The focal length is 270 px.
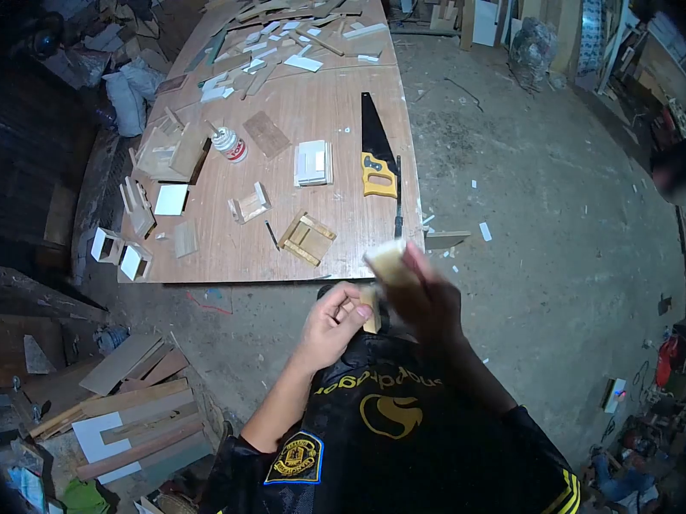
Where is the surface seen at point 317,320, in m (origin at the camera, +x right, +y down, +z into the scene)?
(-0.031, 0.077, 0.313)

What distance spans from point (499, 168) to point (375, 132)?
121.3cm

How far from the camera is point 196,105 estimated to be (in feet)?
2.938

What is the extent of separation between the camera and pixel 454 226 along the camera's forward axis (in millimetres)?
1455

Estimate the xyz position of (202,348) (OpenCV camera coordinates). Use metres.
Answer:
(-0.965, 0.622, 1.547)

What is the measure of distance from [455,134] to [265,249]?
4.834 ft

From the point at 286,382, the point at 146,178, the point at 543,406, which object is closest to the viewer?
the point at 286,382

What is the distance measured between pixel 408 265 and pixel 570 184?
217.2 centimetres

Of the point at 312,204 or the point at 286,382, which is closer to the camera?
the point at 286,382

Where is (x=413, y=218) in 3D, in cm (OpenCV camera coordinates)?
(19.7, -10.8, 72.1)

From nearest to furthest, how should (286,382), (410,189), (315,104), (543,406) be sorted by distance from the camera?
(286,382)
(410,189)
(315,104)
(543,406)

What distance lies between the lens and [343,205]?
2.476 ft

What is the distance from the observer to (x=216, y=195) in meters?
0.819

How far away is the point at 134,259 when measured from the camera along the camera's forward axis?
2.429ft

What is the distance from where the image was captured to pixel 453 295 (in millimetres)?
292

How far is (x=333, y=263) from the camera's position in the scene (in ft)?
2.391

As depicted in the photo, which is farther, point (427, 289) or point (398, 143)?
point (398, 143)

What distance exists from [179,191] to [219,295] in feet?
3.044

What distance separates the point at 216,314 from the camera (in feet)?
5.138

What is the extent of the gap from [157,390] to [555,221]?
2.925m

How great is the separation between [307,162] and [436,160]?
108.5cm

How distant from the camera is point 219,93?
0.876m

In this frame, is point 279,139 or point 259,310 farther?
point 259,310
